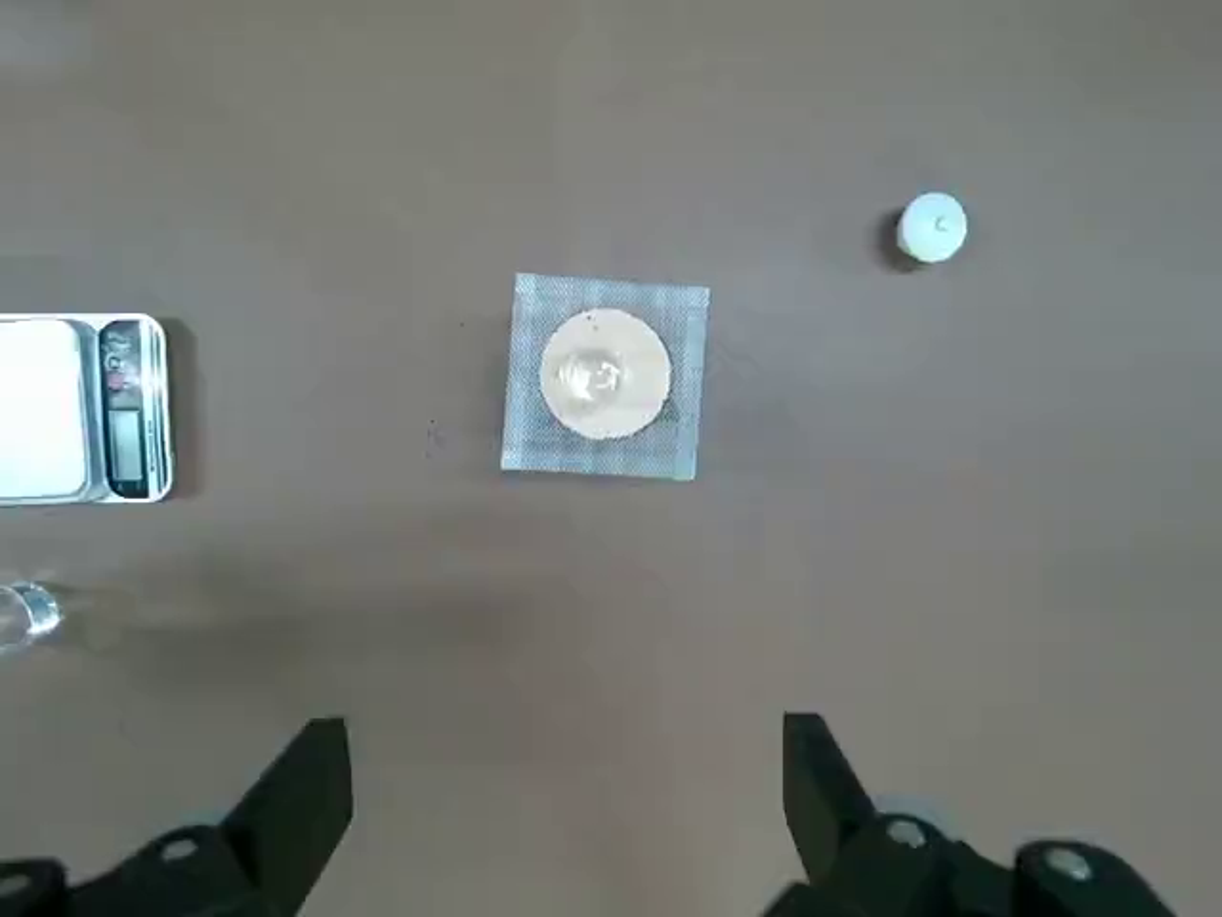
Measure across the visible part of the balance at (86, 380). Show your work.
Physical size: about 14.6 cm
Endpoints: (86, 314), (86, 501)
Size in pixels = 501 - 314 = 187 px
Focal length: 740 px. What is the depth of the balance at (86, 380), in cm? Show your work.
Distance from the camera = focal length * physical size / size in pixels = 740 * 14.6 / 187 = 57.8 cm
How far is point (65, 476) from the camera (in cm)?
56.8
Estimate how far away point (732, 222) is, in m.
0.594
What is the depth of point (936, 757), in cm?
62.9
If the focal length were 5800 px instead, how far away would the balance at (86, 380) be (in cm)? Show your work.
Distance from the camera = focal length * physical size / size in pixels = 5800 * 14.6 / 187 = 452.8 cm
